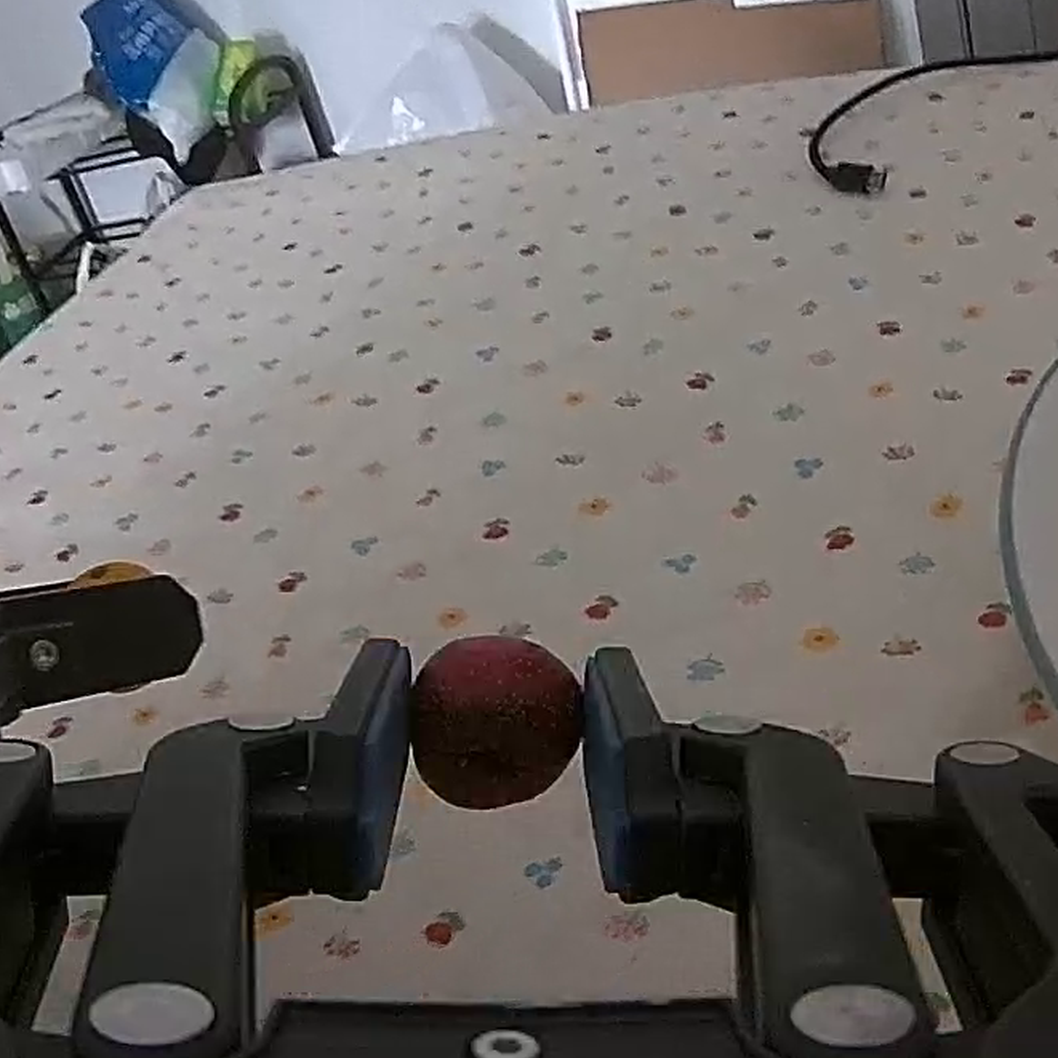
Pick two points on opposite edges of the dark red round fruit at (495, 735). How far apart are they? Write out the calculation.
Real span ~ 1.9 cm
Edges: (495, 637), (495, 807)
Apparent span = 807 - 637 = 170 px
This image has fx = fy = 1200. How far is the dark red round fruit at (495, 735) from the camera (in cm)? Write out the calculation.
Depth = focal length * real span / apparent span = 1200 * 1.9 / 170 = 13.4 cm
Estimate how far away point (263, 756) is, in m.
0.097
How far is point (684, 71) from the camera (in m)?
1.666
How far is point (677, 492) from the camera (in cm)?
29.8
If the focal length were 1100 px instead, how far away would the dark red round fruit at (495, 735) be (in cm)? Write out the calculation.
Depth = focal length * real span / apparent span = 1100 * 1.9 / 170 = 12.3 cm
